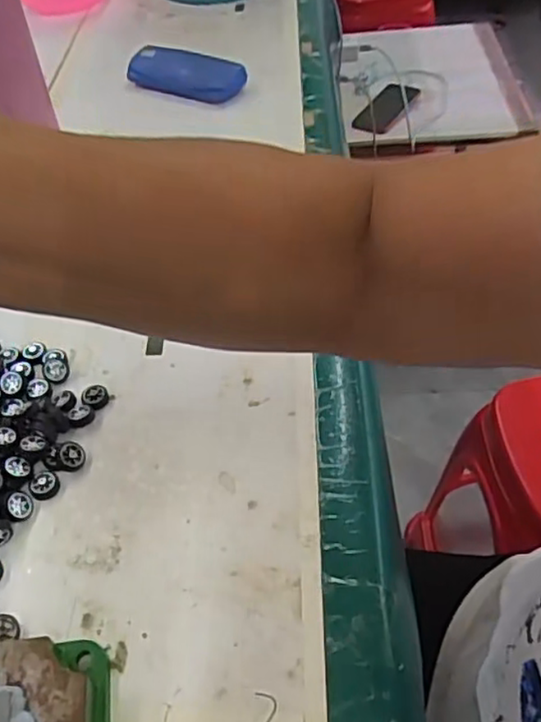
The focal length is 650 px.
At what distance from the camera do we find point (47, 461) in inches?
16.91

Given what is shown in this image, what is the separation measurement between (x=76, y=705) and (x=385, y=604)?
17.6cm

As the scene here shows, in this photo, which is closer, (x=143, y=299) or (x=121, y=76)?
(x=143, y=299)

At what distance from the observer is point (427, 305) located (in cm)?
26.3

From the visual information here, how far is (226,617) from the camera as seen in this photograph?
14.32 inches

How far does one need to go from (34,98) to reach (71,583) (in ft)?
1.506

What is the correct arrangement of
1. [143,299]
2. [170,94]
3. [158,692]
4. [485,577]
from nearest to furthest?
[143,299], [158,692], [485,577], [170,94]

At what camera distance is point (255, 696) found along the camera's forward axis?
0.334 m

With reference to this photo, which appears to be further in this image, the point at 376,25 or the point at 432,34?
the point at 376,25

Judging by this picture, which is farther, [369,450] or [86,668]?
[369,450]

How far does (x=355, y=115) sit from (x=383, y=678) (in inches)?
47.46

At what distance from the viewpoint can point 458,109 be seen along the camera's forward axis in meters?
1.286

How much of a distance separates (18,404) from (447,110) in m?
1.098

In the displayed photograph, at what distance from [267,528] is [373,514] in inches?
2.66

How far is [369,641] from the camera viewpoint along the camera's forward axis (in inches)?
13.99

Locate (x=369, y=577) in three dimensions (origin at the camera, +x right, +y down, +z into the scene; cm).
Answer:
(5.6, 12.7, 37.9)

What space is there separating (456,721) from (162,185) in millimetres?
395

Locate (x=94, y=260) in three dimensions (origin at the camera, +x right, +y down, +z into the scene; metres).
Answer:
(-0.058, -0.032, 0.213)

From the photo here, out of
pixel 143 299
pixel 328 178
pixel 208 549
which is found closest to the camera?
pixel 143 299

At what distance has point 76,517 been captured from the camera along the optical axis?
0.406m

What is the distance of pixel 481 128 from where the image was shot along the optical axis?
1313 millimetres

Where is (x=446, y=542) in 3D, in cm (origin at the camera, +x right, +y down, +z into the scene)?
(33.4, 35.2, 127.0)

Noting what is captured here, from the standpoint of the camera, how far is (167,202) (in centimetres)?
21.8
